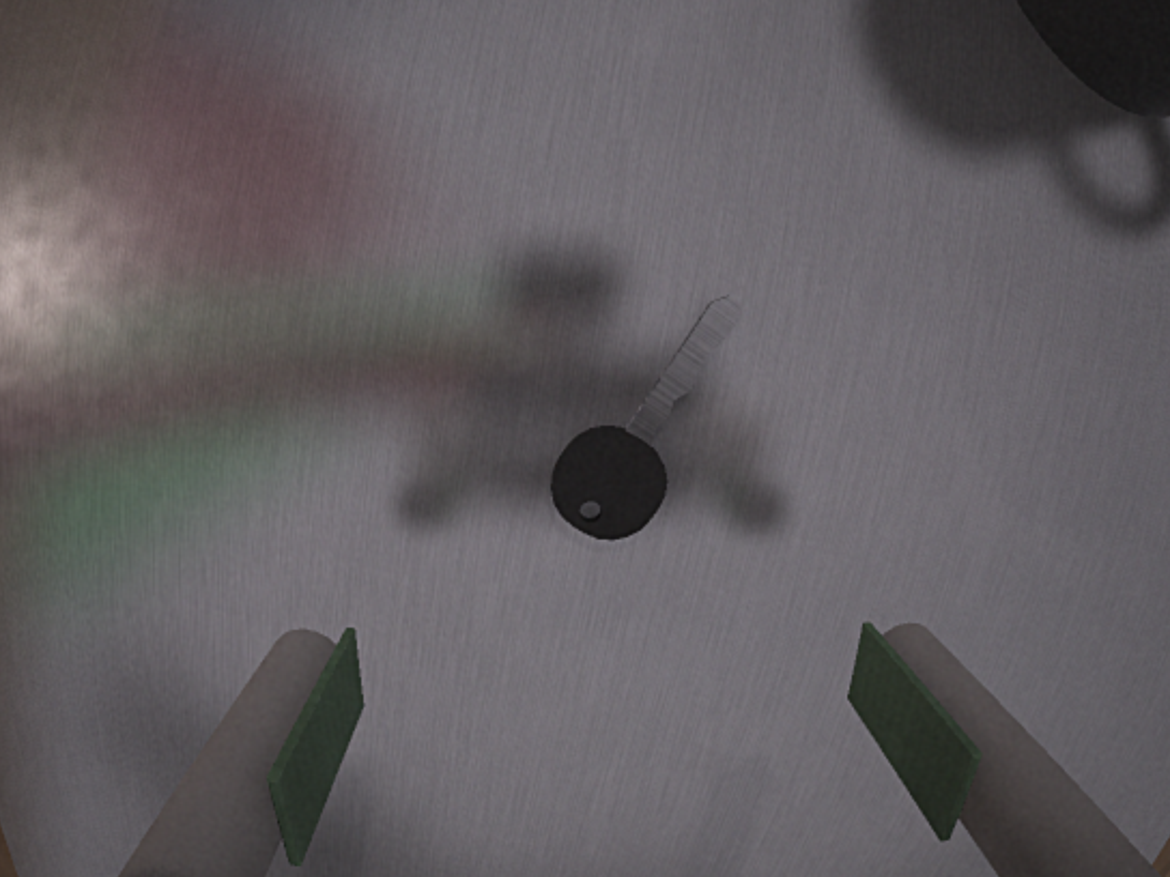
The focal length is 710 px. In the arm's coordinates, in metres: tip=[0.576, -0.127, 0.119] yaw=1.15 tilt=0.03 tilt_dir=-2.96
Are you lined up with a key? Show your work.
Key: pixel (629, 452)
Spot straight below the gripper: (601, 572)
Offset right in the image: about 0.004 m
Offset up in the image: about 0.025 m
Image right, in the arm's axes = (cos(yaw), sin(yaw)) = (cos(1.15), sin(1.15)) = (0.408, 0.913)
Image up, in the arm's axes = (-sin(yaw), cos(yaw)) = (-0.913, 0.408)
Move = offset right * image right + offset up * image up = 0.004 * (0.408, 0.913) + 0.025 * (-0.913, 0.408) = (-0.021, 0.014) m
New position = tip + move = (0.576, -0.127) + (-0.021, 0.014) = (0.555, -0.113) m
Length of the move = sqrt((-0.021)^2 + 0.014^2) = 0.025 m
Lined up (within 0.02 m)? 0.025 >= 0.02, so no
